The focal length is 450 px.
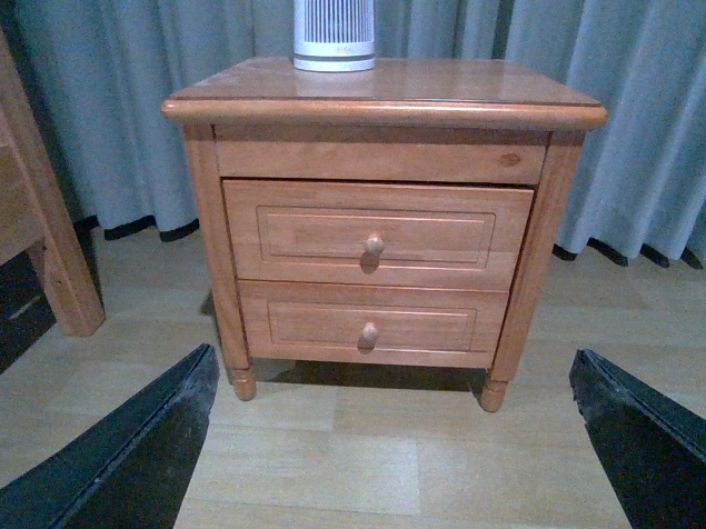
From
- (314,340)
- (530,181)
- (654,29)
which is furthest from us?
(654,29)

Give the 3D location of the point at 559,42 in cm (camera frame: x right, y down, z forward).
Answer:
(40.4, -43.3, 86.5)

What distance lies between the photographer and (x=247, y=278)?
1.883 ft

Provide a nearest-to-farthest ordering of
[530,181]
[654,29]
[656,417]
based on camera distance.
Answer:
[656,417] → [530,181] → [654,29]

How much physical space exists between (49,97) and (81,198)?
246mm

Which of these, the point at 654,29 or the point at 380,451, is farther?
the point at 654,29

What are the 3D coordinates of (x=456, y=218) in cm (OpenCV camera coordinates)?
(11.9, -5.3, 51.2)

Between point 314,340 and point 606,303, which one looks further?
point 606,303

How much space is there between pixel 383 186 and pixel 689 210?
0.882m

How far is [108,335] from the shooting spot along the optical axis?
0.847m

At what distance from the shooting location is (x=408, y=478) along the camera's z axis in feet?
2.004

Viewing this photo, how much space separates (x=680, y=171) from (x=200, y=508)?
114.4 centimetres

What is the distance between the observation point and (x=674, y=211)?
1024mm

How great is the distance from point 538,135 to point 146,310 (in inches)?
31.44

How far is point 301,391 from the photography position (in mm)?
739

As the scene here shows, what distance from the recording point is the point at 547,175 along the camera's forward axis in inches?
18.67

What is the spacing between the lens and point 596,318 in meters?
0.899

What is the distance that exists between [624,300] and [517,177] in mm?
644

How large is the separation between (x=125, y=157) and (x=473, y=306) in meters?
0.913

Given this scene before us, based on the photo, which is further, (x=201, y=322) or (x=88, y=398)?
(x=201, y=322)

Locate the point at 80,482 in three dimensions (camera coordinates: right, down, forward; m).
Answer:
(-0.038, 0.031, 0.061)

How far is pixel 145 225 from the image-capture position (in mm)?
1239

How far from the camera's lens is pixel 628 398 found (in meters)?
0.083
